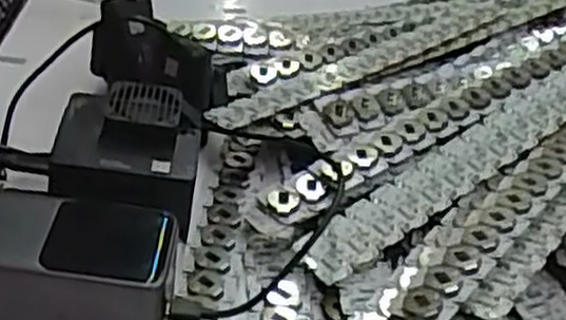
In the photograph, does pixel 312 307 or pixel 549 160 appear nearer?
pixel 312 307

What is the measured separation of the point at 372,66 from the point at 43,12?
0.281 meters

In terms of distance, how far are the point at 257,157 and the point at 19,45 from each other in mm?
223

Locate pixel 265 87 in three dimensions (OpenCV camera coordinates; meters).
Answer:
(-0.012, -0.047, 0.540)

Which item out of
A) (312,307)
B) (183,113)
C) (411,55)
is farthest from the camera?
(411,55)

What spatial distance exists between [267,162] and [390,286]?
0.444 feet

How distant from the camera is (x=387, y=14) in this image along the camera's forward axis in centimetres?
70.4

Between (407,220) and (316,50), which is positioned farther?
(316,50)

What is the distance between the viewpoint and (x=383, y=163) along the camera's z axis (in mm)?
464

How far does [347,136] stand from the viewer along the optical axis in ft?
1.587

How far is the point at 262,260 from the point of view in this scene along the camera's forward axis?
441mm

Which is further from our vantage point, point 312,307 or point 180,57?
point 180,57

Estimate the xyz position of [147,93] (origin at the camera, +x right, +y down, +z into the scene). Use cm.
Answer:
(-7.7, -3.8, 46.9)

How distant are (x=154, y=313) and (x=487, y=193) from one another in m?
0.197

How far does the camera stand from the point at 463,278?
39.6cm

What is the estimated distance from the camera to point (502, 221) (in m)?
0.426

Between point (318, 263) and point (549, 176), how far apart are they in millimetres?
136

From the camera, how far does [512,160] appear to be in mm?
478

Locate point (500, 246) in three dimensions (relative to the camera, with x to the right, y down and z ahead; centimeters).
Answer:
(10.4, 4.2, 41.4)

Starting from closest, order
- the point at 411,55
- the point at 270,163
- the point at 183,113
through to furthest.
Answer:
1. the point at 183,113
2. the point at 270,163
3. the point at 411,55

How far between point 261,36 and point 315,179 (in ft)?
0.571

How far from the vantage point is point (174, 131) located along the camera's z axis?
44.7 centimetres

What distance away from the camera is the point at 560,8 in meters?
0.614
